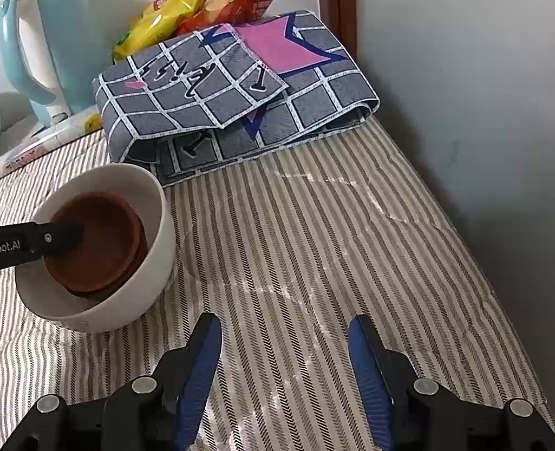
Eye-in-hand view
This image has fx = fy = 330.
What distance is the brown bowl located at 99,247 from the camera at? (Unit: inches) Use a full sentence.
Measured from the camera, the brown bowl located at 99,247 is 7.9 inches away.
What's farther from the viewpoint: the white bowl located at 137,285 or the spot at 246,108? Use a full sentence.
Comparing the spot at 246,108 and the white bowl located at 137,285, the more distant object is the spot at 246,108.
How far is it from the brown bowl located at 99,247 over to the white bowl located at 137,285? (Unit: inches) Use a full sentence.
The segment joining the brown bowl located at 99,247 and the white bowl located at 137,285 has a length of 2.3 inches.
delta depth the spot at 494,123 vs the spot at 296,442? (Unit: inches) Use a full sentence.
The extra depth of the spot at 494,123 over the spot at 296,442 is 4.9 inches.
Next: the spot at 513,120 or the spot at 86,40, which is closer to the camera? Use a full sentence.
Looking at the spot at 513,120 and the spot at 86,40, the camera sits closer to the spot at 513,120.
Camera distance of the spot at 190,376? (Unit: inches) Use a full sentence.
The camera sees the spot at 190,376 at a depth of 3.2 inches.
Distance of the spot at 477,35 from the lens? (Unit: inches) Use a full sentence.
The z-distance from the camera to the spot at 477,35 is 9.8 inches.
